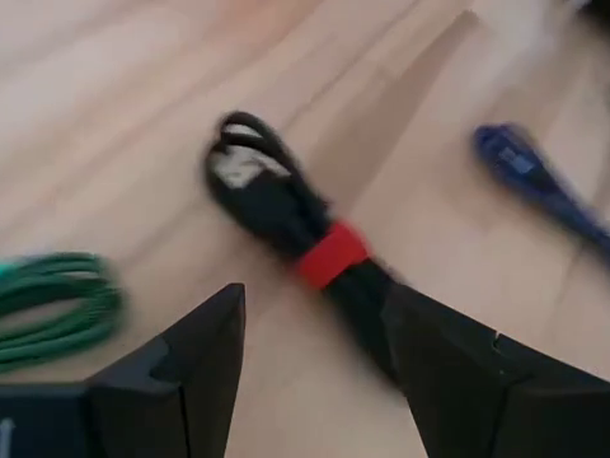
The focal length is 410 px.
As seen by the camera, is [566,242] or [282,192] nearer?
[282,192]

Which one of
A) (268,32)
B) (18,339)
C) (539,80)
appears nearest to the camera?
(18,339)

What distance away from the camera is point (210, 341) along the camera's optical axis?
0.072 meters

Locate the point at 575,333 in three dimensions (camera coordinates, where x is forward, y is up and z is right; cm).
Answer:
(21.7, -5.4, 13.8)

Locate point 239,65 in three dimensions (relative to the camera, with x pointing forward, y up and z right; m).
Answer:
(0.207, 0.083, -0.034)

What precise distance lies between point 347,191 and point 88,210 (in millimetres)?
115

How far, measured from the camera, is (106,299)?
0.441ft

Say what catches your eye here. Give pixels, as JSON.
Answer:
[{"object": "black cable", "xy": [296, 223]}]

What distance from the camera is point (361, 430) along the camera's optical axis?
16.0cm

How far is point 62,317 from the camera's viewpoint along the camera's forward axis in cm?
12.9

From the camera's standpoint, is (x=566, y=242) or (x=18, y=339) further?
(x=566, y=242)

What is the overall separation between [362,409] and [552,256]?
0.144 metres

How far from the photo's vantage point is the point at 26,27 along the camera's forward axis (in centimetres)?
17.3

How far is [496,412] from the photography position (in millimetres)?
62

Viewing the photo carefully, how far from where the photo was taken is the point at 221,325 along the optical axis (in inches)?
3.14

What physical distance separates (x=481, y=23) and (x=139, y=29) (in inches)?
9.31

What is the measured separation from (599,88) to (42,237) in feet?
1.244

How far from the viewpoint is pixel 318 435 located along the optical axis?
15.3cm
